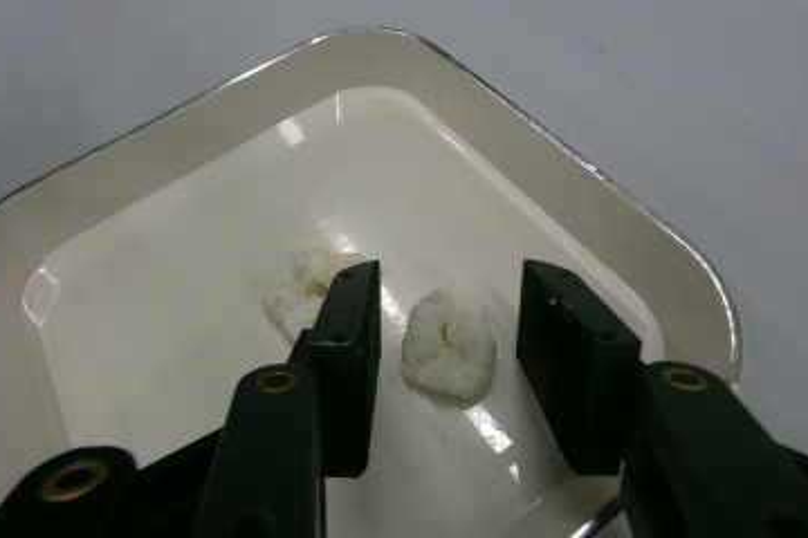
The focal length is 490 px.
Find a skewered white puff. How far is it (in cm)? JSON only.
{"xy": [447, 346], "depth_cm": 10.8}
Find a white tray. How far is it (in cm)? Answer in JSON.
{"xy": [355, 151], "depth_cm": 15.3}
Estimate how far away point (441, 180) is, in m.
0.143
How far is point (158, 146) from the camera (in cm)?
14.7
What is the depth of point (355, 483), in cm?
10.2
